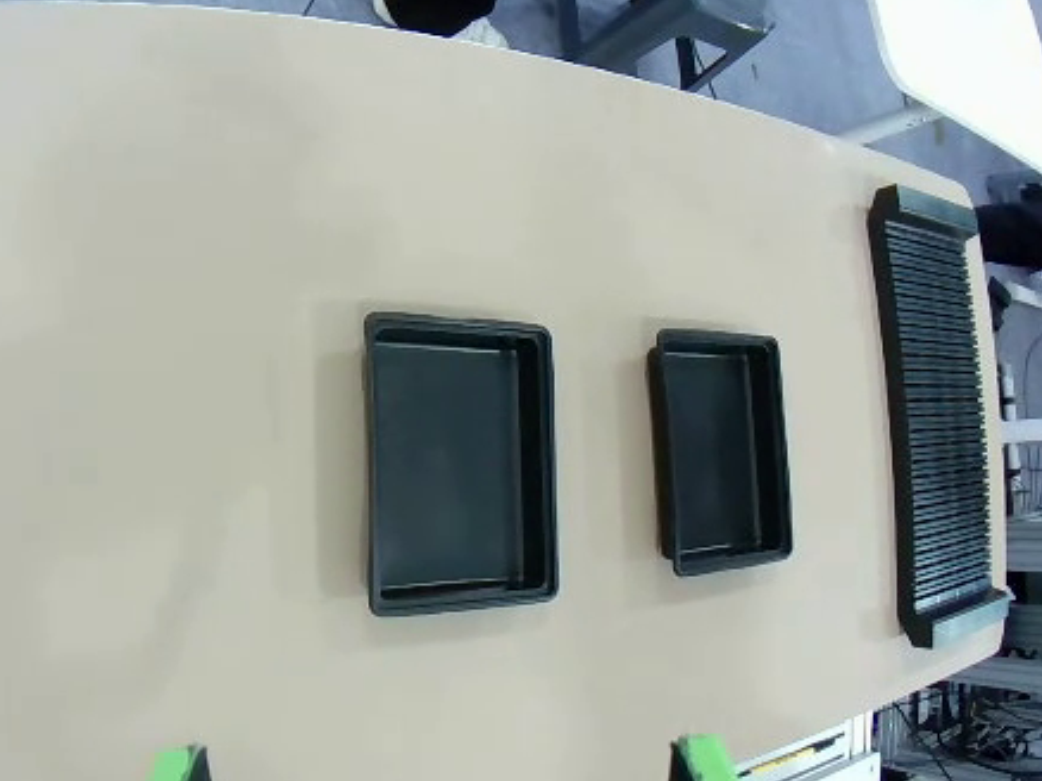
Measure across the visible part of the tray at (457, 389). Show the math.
Physical size ~ 18.8 cm
Edge pixels: (459, 323), (463, 609)
Apparent size = sqrt((463 - 459)**2 + (609 - 323)**2) = 286 px
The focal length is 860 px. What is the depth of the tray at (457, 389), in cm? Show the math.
Distance = focal length * physical size / apparent size = 860 * 18.8 / 286 = 56.5 cm
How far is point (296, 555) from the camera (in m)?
0.535
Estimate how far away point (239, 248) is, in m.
0.517
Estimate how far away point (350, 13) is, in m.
1.459
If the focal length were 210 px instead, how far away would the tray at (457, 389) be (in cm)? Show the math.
Distance = focal length * physical size / apparent size = 210 * 18.8 / 286 = 13.8 cm
